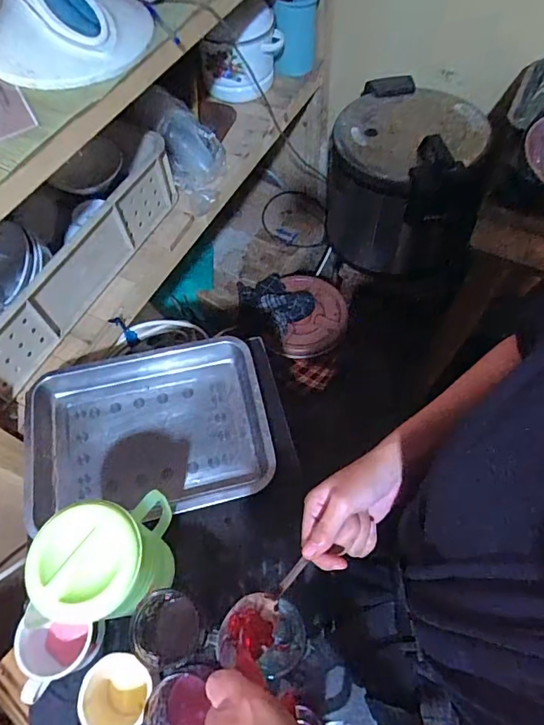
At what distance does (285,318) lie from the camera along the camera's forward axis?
1.313 meters

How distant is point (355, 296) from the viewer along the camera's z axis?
1432mm

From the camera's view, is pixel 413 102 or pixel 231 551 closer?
pixel 231 551

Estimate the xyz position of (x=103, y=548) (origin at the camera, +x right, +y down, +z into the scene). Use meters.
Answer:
(-0.166, 0.183, 0.451)

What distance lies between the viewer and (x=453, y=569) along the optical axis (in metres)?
0.287

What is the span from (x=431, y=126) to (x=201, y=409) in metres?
0.963

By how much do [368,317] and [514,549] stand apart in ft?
4.261

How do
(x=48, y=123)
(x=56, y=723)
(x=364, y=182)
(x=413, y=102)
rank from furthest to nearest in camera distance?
(x=413, y=102) → (x=364, y=182) → (x=48, y=123) → (x=56, y=723)

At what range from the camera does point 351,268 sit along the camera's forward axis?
4.405 ft

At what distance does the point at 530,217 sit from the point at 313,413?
99.4 centimetres

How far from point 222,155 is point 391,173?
0.402 metres

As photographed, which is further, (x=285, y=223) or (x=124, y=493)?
(x=285, y=223)

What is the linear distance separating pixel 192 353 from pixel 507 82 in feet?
4.475

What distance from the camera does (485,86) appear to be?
54.05 inches

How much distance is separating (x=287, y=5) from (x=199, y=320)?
0.871m

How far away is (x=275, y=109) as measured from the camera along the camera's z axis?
47.30 inches

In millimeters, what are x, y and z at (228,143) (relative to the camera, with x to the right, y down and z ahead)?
(-104, -529, 1109)

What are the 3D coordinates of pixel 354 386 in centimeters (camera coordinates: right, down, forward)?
(30.3, 8.6, 168.2)

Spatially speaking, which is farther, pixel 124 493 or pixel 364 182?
pixel 364 182

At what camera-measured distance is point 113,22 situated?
696 mm

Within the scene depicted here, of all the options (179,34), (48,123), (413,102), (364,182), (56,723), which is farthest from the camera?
(413,102)

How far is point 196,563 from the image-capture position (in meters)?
0.616

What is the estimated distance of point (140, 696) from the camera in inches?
21.36
